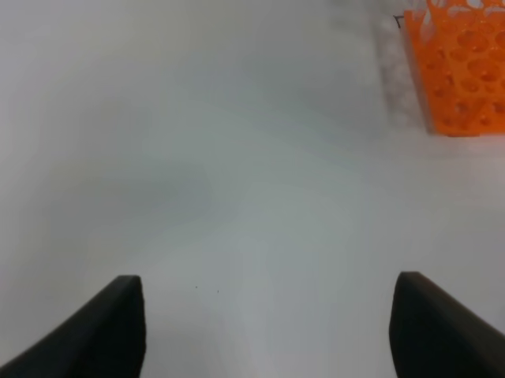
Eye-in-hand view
How far would my fingertips travel in a straight line to get to the test tube rack @ (465,71)? No need to be exact. Reply in plain English. Answer: The distance separating the test tube rack @ (465,71) from the fingertips is 38 cm.
